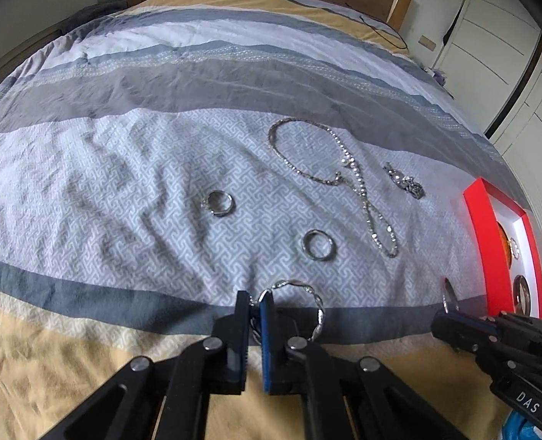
The camera sees point (429,253) at a depth of 6.9in.
The image puts point (240,85) at a depth of 9.5in.
The range from the camera to point (266,72) is 10.8in.
Point (280,187) has a depth from the camera of 6.6in.
